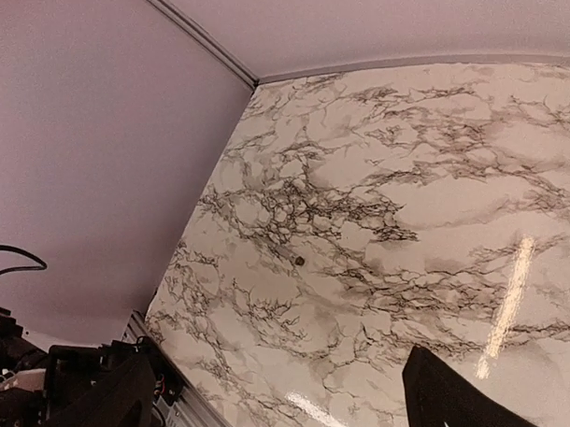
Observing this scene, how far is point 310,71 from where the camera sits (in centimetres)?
71.5

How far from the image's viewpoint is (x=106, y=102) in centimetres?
63.6

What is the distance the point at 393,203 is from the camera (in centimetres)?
44.6

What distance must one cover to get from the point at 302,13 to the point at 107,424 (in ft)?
2.260

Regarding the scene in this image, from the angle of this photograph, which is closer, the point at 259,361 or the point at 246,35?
the point at 259,361

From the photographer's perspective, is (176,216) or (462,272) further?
(176,216)

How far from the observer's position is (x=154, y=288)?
0.798 meters

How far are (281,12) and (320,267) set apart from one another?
51.5 centimetres

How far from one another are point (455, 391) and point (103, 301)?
0.830m

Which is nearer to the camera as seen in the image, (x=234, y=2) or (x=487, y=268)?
(x=487, y=268)

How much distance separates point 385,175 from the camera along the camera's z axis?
18.70 inches

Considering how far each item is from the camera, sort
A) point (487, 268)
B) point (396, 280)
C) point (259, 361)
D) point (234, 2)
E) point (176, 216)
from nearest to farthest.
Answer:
point (487, 268)
point (396, 280)
point (259, 361)
point (234, 2)
point (176, 216)

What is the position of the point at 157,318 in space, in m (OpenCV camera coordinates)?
(-0.301, 0.249, 0.697)

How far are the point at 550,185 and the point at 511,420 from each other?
38.5 cm

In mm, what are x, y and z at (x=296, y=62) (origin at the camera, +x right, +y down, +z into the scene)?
(31, -377, 744)

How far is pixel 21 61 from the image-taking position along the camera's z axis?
475mm

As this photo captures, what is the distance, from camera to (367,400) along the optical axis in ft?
1.149

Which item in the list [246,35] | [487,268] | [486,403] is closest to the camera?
[486,403]

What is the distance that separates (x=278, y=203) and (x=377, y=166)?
0.198 meters

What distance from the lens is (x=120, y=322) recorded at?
29.17 inches

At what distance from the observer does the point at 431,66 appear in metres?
0.494

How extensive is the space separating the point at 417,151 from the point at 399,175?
1.81 inches

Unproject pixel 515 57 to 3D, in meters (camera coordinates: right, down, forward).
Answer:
(0.377, -0.251, 0.389)
